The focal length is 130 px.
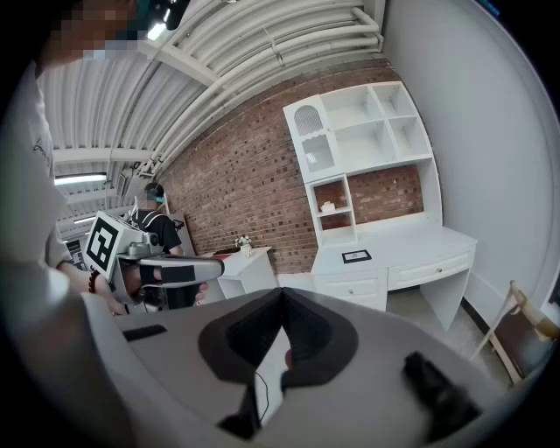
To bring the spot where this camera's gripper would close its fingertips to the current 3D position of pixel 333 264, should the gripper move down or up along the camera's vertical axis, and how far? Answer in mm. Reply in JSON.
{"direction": "down", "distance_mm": 180}

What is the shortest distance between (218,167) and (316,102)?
1.43 meters

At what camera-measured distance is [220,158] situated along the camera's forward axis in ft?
5.25

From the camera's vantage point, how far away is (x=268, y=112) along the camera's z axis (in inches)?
49.05

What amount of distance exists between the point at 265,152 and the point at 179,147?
164.8 centimetres

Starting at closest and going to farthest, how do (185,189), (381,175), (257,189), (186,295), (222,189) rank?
(186,295) < (381,175) < (257,189) < (222,189) < (185,189)

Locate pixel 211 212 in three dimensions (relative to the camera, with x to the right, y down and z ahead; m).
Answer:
(-1.065, -0.175, 1.835)

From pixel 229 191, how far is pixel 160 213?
2444 mm

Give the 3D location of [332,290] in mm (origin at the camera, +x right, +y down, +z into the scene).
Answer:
(279, 367, 664)

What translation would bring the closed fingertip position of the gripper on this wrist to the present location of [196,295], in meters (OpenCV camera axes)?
(-0.127, 0.058, 0.063)

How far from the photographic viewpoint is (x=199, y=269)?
0.15 m

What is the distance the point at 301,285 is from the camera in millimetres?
1490

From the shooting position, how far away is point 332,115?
0.96 meters

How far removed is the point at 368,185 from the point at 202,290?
1.34 metres

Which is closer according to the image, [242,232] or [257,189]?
[257,189]

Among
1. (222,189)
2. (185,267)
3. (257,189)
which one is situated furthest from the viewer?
(222,189)

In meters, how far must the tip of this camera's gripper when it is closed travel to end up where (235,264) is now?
1.21

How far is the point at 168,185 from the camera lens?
2246 mm

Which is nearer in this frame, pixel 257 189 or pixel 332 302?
pixel 332 302

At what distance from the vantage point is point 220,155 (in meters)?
1.59

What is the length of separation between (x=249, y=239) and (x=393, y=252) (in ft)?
4.49

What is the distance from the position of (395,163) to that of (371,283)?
812 millimetres

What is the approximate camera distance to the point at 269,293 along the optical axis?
10.0cm

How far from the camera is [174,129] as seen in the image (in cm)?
129.6

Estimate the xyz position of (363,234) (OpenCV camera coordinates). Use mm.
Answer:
(678, 93, 1006)

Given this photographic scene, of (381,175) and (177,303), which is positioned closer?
(177,303)

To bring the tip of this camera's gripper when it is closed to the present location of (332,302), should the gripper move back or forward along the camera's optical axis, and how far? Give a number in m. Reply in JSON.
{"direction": "back", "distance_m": 0.027}
